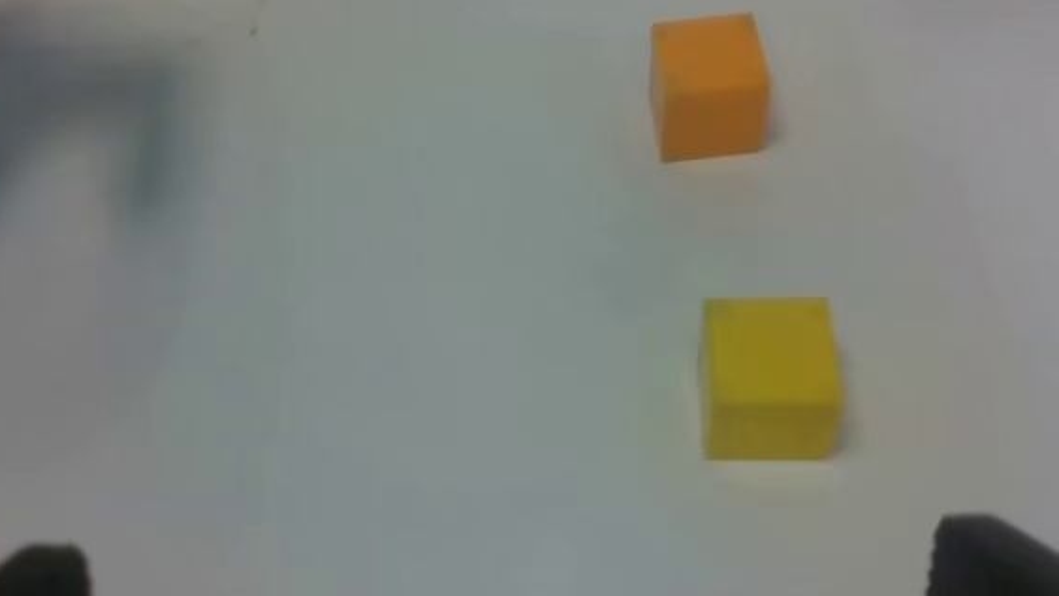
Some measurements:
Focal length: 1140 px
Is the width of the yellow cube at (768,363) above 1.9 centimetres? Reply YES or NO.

YES

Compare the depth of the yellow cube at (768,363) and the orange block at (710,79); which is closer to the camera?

yellow cube

